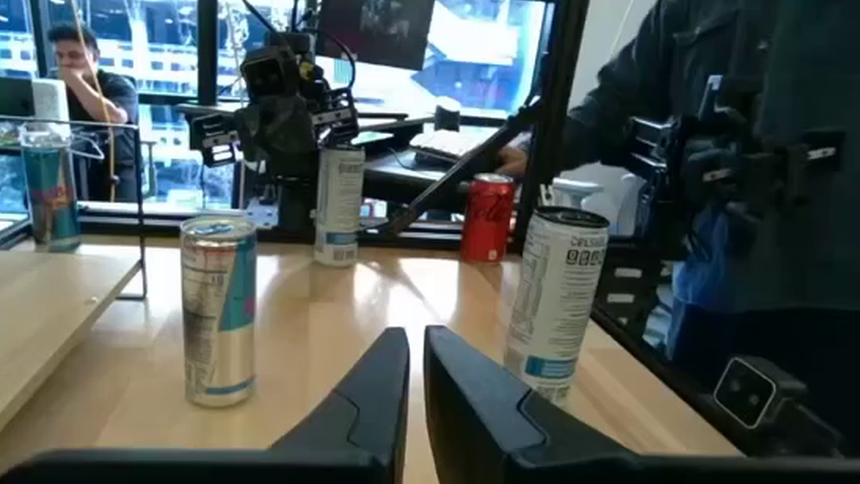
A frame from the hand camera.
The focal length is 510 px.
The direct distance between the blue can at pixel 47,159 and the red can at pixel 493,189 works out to 57 cm.
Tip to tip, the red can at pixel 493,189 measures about 12 cm.
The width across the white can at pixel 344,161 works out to 5 cm.
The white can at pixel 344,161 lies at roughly 63 cm from the camera.
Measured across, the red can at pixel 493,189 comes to 6 cm.
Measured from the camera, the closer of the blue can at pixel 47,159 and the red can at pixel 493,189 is the blue can.
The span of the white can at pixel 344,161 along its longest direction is 15 cm.
